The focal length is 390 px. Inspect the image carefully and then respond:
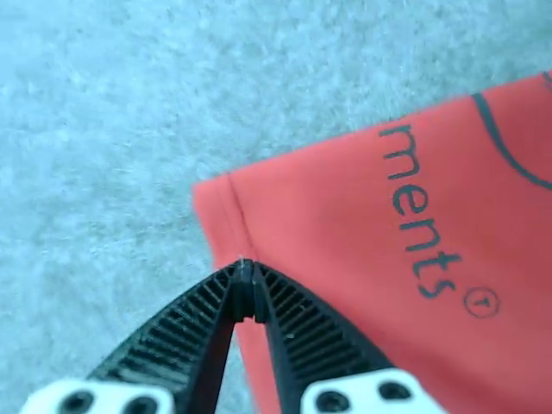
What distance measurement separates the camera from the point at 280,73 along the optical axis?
6.82 inches

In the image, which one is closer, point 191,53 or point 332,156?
point 332,156

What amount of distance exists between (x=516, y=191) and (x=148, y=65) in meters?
0.165

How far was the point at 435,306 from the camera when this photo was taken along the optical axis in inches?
5.38

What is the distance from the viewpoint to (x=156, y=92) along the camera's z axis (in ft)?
0.621

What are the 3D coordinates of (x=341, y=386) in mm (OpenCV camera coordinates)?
(14, 35, 74)

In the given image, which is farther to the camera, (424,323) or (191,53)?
(191,53)

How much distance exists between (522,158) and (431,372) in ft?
0.258

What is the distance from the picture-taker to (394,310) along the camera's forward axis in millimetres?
139

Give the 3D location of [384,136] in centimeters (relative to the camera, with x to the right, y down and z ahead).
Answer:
(4.3, -2.4, 14.4)

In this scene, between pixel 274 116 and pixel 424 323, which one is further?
pixel 274 116

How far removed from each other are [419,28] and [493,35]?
0.027m

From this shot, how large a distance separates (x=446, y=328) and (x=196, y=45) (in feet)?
0.520

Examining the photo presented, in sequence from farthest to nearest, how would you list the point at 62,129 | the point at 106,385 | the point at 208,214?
the point at 62,129 → the point at 208,214 → the point at 106,385

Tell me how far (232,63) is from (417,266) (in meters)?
0.118

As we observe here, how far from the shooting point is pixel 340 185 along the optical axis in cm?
14.6

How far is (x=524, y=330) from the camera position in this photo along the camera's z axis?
0.425ft

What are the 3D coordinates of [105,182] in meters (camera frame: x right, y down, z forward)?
(-0.079, -0.010, 0.194)

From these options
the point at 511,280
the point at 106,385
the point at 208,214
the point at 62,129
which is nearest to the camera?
the point at 106,385

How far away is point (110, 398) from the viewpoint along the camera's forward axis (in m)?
0.072

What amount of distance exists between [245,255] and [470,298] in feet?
0.270

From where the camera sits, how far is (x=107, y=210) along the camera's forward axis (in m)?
0.193

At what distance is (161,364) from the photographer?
85 mm
